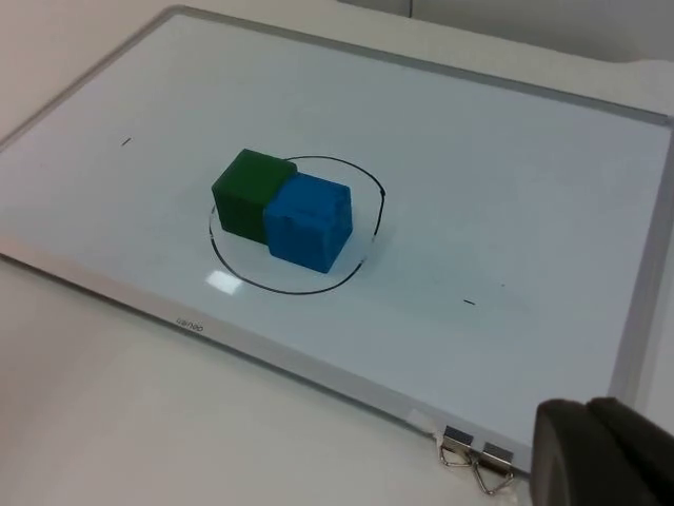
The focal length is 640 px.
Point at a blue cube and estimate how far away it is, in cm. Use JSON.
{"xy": [308, 216], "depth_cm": 46.0}
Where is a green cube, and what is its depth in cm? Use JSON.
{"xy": [251, 181], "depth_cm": 48.9}
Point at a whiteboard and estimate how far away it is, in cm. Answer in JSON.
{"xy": [488, 306], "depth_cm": 46.6}
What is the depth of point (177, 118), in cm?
63.1
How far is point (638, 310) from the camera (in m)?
0.462
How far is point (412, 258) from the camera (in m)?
0.499
